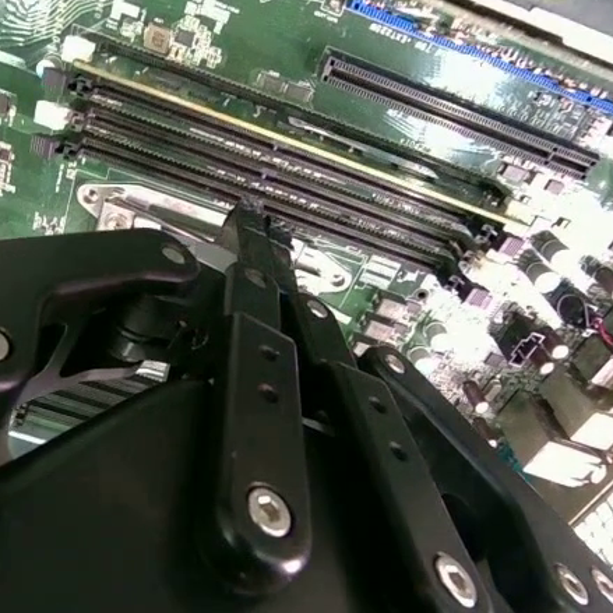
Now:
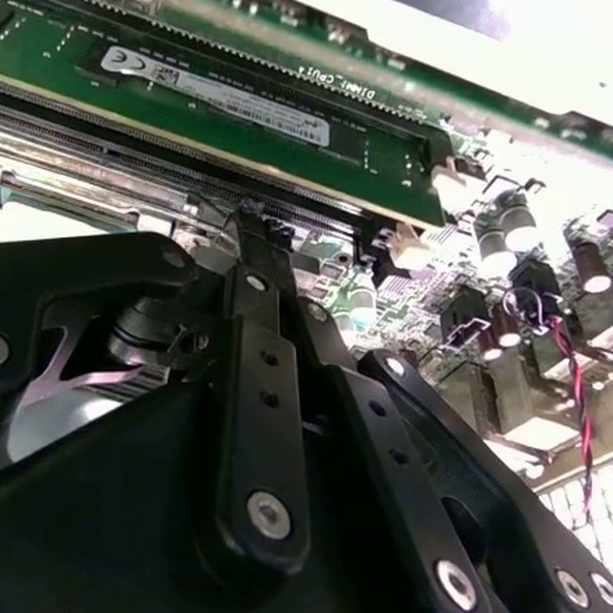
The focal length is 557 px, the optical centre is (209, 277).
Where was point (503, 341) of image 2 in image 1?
[555, 353]
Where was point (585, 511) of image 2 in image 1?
out of view
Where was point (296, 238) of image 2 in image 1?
[388, 276]
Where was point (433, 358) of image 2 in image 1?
[493, 387]
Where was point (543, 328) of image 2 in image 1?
[590, 330]
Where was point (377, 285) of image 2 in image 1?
[465, 298]
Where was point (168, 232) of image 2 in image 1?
hidden
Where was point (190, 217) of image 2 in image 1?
[308, 259]
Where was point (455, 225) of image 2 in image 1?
[522, 241]
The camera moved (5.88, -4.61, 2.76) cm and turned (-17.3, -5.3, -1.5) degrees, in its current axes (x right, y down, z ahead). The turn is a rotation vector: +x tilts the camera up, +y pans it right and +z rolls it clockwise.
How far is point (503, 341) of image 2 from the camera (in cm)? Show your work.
In image 1: (555, 353)
Lens distortion: small
Without the rotation = (555, 353) rotated by (17.3, 5.3, 1.5) degrees = (632, 193)
Shift in y = 193 − 341 = -148 px
Pixels from centre = 193 − 277 = -84 px
Depth = (focal length × move down − pixels from centre × move ahead) ÷ shift = (557 × (-4.61) − (-84) × 2.76) ÷ (-148) = (-2567.77 − (-231.84)) ÷ (-148) = -2335.93 ÷ (-148) = 15.8 cm
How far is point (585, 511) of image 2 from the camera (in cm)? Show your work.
In image 1: out of view, so can't triangulate
Estimated depth ≈ 15.0 cm
